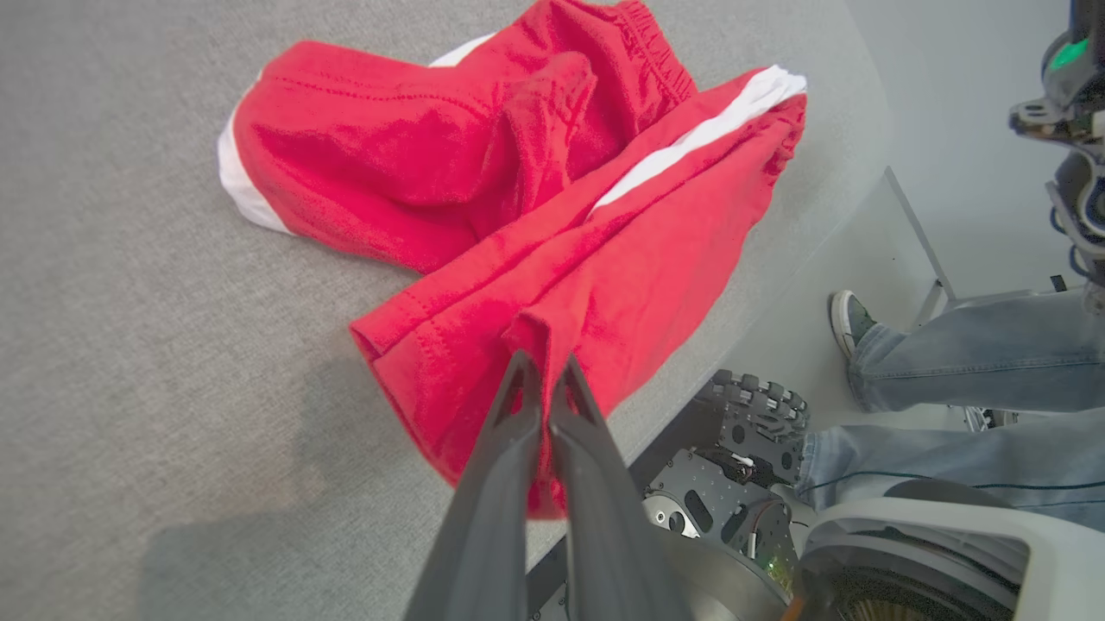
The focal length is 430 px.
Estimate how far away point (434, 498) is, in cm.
17.5
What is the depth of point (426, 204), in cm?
17.1
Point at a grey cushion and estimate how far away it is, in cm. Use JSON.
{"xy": [224, 492], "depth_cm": 14.1}
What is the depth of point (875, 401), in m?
0.876
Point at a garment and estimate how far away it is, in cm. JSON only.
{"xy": [1007, 354], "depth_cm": 64.7}
